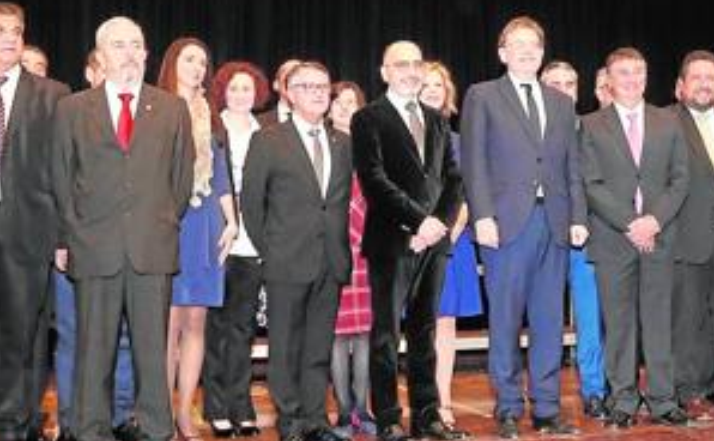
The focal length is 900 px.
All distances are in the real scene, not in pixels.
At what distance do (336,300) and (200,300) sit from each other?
60 centimetres

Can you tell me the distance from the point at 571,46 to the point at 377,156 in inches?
279

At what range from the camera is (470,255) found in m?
4.26

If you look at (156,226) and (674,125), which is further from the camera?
(674,125)

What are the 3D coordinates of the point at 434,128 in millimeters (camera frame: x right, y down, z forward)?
(299, -347, 3417)

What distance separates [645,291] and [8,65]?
252 centimetres

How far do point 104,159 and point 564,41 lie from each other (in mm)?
7634

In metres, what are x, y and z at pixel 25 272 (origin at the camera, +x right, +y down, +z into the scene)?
(-1.14, 0.18, 3.18)

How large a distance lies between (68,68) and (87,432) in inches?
241

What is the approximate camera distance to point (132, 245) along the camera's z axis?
3.02 m

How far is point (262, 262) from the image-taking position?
134 inches

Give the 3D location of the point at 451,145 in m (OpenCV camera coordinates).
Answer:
(0.37, -0.29, 3.53)

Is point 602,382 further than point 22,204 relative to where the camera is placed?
Yes

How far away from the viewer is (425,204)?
330 cm

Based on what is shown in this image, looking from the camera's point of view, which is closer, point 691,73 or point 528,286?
point 528,286

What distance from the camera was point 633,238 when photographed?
3.46 metres

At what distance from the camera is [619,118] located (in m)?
3.69

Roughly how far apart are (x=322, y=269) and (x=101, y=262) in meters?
0.77

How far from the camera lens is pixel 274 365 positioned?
10.8 ft

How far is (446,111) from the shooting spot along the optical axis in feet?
13.9

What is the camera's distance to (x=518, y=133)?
11.3 feet
